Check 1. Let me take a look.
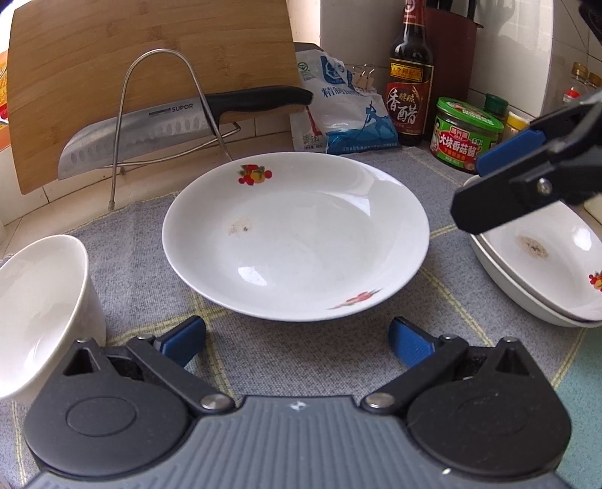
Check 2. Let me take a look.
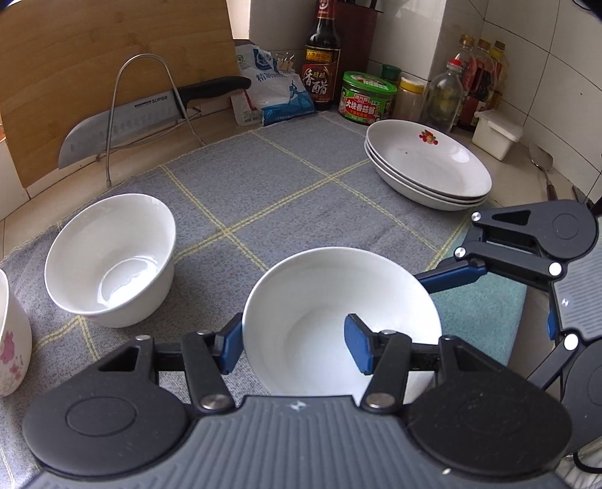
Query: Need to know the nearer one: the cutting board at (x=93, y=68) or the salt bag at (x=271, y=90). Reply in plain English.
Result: The cutting board, by the look of it.
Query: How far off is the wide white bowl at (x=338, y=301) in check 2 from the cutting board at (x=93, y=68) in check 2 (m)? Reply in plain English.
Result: Around 0.368 m.
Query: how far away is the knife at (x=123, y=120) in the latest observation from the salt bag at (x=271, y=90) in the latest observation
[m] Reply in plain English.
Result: It's about 0.237 m.
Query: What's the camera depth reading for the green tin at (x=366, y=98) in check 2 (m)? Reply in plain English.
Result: Somewhere near 0.424 m.
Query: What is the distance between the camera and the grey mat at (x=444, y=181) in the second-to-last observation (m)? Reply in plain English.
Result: About 0.288 m.
